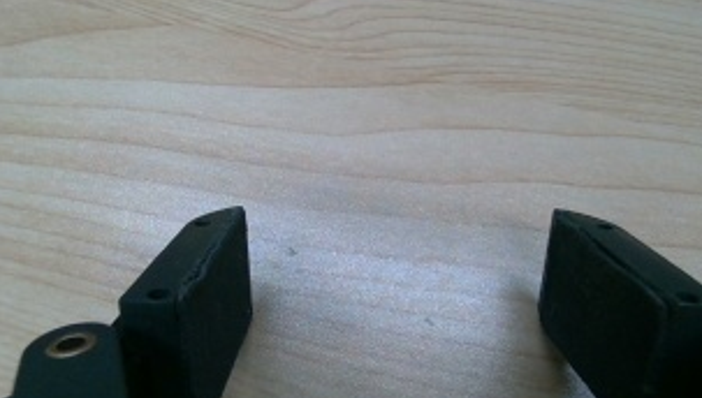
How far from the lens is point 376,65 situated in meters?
0.143

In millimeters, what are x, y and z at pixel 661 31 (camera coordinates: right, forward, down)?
(92, 151, -50)

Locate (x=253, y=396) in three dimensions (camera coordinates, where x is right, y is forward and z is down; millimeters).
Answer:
(-19, 95, 38)

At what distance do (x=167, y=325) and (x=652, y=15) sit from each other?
0.536 feet

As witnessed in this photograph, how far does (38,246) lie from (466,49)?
0.121 meters

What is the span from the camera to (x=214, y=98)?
0.136 meters

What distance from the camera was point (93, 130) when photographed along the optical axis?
0.130 metres

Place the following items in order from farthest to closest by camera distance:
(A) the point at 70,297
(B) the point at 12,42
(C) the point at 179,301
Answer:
(B) the point at 12,42 → (A) the point at 70,297 → (C) the point at 179,301

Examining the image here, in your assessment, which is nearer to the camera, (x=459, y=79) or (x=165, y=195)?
(x=165, y=195)

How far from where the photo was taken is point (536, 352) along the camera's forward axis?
0.326 ft

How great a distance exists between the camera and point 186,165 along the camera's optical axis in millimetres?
124

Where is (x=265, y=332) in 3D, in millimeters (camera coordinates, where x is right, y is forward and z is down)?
(-17, 102, 27)

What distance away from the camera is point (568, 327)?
8.3cm

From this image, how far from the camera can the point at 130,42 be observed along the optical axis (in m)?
0.148

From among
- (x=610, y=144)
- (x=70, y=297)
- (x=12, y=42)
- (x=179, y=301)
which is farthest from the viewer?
(x=12, y=42)

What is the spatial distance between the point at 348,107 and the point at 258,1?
5.1 cm

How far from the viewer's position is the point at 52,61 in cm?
14.4

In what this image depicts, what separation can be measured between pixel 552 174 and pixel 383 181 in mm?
41

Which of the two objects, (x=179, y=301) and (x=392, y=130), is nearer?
(x=179, y=301)

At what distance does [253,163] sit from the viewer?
125 millimetres

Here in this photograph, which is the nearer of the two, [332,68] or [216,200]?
[216,200]

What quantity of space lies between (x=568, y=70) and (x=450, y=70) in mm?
33
